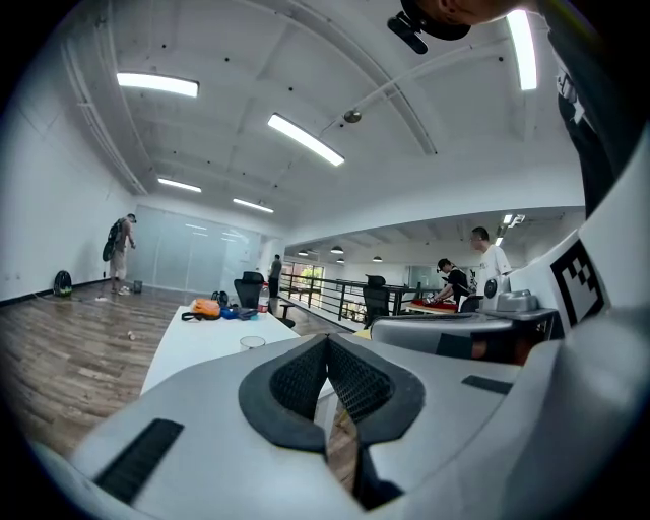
<question>Quick sanity check: the surface at [330, 191] more than 2.2 m out from the camera?</question>
<answer>Yes.</answer>
<question>What's the distance to the surface at [254, 213] from the camera position? A rough figure will do. Tell me briefly.</question>
<answer>5.3 m.</answer>
<question>Determine the distance from the cup at [252, 343] to the surface at [244, 255]. A rough figure will do. Answer in a sentence.</question>
<answer>They're about 5.3 m apart.</answer>
